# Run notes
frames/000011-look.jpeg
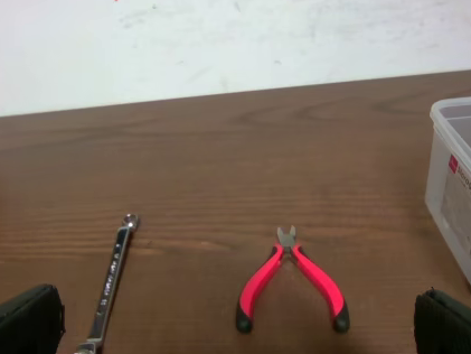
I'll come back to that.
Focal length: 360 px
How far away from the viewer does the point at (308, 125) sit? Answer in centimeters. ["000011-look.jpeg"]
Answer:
48.7
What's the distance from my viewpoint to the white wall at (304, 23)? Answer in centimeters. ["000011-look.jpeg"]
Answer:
53.5
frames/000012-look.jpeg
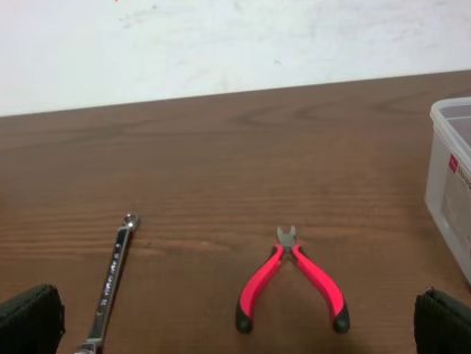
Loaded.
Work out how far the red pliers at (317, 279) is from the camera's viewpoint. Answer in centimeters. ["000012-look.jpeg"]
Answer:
27.6
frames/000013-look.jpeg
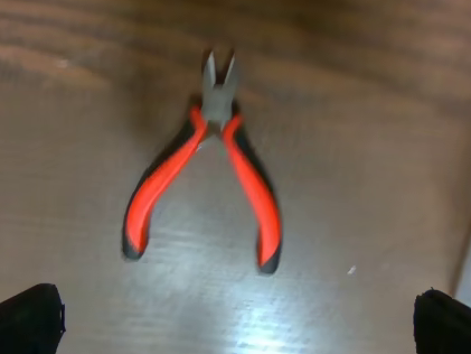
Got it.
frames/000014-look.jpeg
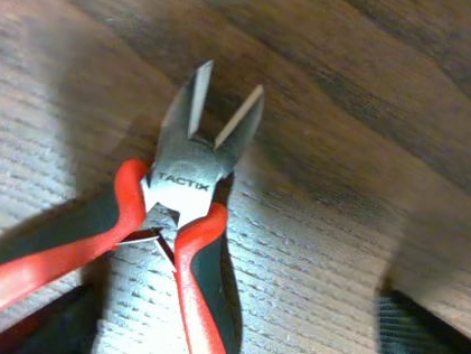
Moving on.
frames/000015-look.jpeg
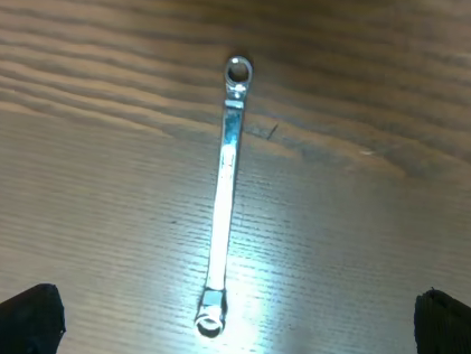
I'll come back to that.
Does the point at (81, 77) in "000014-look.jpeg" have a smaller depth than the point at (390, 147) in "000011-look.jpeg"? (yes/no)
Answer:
Yes
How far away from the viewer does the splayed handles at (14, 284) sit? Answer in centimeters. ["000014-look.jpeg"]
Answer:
8.1
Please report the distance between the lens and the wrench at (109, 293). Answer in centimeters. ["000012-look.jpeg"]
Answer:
30.0
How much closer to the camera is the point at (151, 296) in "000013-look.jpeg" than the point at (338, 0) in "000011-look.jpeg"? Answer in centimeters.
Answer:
31.8
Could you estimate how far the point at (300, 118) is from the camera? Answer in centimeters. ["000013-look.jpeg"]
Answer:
18.0
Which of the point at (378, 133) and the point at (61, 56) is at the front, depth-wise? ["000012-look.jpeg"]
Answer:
point at (378, 133)
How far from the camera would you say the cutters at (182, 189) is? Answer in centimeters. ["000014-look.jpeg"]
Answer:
7.2
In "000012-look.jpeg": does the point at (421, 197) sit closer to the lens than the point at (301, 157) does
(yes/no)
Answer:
Yes
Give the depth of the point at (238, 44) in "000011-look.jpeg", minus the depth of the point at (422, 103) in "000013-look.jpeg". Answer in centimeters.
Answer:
37.6
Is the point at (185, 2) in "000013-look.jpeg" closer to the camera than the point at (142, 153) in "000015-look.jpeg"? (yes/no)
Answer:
Yes
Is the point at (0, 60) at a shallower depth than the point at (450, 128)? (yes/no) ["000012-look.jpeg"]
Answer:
No
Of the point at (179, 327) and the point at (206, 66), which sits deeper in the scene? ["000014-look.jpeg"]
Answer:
point at (179, 327)
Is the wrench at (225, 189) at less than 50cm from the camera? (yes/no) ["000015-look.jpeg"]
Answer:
Yes
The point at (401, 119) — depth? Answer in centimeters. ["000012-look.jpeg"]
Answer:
47.3
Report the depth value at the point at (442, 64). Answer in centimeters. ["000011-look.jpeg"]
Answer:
56.2
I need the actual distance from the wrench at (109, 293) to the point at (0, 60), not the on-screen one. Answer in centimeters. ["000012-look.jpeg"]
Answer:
48.7
